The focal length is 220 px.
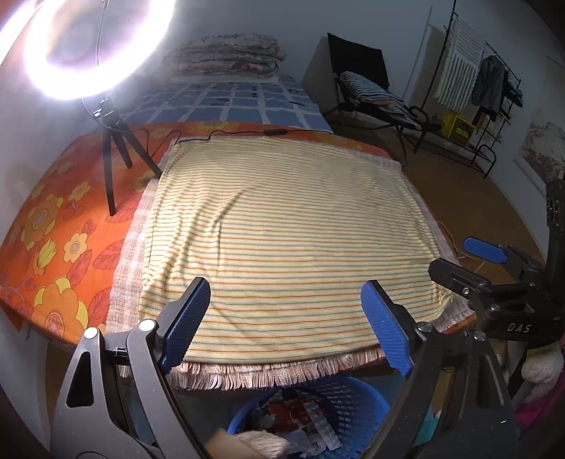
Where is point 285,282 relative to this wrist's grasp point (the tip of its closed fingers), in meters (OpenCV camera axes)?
(0.003, 0.044, 0.155)

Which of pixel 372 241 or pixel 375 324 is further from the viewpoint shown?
pixel 372 241

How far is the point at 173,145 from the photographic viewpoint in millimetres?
468

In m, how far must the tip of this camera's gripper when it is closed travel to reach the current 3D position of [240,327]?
0.147

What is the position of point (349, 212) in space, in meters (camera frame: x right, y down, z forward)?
(0.126, -0.020, 0.402)

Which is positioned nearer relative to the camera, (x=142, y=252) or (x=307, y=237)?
(x=142, y=252)

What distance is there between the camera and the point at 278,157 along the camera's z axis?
0.478 meters

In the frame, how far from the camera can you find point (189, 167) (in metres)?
0.411

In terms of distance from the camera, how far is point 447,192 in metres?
1.288

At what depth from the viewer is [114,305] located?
0.215m

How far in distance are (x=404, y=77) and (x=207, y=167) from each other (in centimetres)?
219.3

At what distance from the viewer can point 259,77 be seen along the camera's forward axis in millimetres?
1118

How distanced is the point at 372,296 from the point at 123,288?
0.301 meters

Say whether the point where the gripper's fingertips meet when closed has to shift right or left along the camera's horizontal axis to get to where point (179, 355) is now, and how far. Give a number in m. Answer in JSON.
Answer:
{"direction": "left", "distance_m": 0.042}

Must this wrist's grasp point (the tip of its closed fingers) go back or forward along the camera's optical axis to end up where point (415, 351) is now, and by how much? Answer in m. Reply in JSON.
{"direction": "back", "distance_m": 0.067}

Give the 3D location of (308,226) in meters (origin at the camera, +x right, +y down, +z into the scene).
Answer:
(0.042, 0.005, 0.359)

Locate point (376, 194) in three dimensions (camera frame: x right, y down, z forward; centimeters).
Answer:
(21.5, -6.6, 46.3)

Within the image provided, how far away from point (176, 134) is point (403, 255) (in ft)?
2.059

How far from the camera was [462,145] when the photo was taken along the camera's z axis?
1.586 m

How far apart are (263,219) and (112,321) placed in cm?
28.1

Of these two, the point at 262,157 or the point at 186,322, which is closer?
the point at 186,322

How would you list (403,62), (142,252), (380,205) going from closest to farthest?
(142,252) → (380,205) → (403,62)

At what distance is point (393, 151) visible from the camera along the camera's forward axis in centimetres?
152.3

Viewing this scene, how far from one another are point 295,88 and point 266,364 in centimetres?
140.9

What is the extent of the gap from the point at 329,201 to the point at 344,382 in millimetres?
321

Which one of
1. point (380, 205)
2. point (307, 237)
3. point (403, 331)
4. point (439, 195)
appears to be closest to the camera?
point (403, 331)

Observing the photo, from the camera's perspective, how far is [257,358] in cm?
21.4
